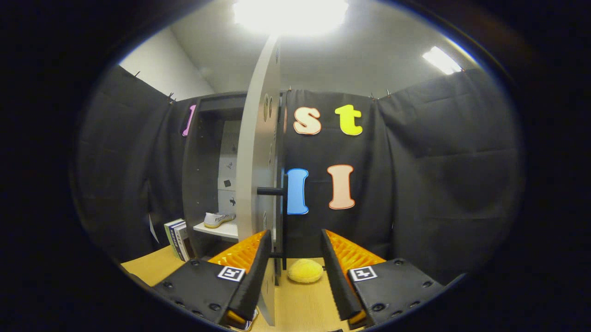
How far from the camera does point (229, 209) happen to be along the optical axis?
27.94 inches

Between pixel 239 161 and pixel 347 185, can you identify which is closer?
pixel 239 161

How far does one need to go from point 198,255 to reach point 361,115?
137.7 centimetres

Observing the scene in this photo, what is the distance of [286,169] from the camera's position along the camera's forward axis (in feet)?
2.950

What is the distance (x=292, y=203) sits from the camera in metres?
0.868

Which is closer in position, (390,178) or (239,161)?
(239,161)

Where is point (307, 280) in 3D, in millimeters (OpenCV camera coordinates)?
(35, 543, 498)

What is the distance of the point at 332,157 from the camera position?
3.066 ft

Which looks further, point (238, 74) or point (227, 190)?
point (238, 74)

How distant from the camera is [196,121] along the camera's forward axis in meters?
0.473

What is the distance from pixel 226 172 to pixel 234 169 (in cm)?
4.4

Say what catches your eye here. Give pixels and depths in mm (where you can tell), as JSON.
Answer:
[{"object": "grey shoe cabinet", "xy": [203, 184], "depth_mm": 570}, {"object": "wooden tabletop", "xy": [147, 265]}, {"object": "white shelf", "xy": [221, 229], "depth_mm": 493}]

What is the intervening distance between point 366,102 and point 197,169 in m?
1.244

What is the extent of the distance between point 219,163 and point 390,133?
3.637ft

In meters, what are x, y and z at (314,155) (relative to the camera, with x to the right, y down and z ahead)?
(0.093, -0.120, 0.929)

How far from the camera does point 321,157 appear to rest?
0.929m

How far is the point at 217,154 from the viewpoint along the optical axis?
27.63 inches

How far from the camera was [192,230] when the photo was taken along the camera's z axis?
441 millimetres
